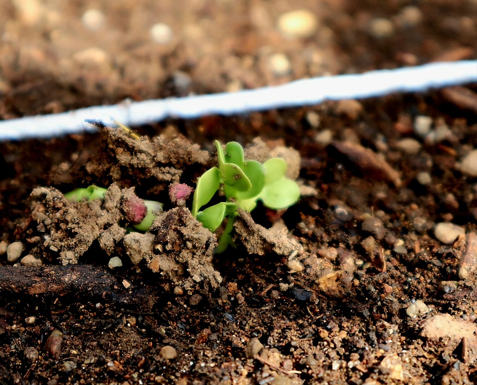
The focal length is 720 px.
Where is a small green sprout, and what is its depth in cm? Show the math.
Pixel: (241, 189)
Endpoints: (192, 209), (285, 170)
Span in the image = √((285 − 192)² + (209 − 170)²) = 101 px
Actual span ≈ 1.5 cm
Depth = focal length × actual span / span in the image = 720 × 1.5 / 101 = 10.7 cm
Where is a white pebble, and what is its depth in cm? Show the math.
Pixel: (297, 23)
Endpoints: (276, 24), (317, 22)
Span in the image = √((317 − 276)² + (24 − 22)²) = 41 px
Actual span ≈ 1.0 cm
Depth = focal length × actual span / span in the image = 720 × 1.0 / 41 = 17.6 cm
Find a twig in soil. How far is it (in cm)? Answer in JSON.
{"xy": [277, 367], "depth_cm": 9.7}
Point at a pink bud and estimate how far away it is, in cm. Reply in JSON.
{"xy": [134, 209], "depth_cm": 10.7}
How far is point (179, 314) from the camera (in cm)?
10.3
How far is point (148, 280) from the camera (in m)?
0.105
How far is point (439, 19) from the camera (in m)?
0.181
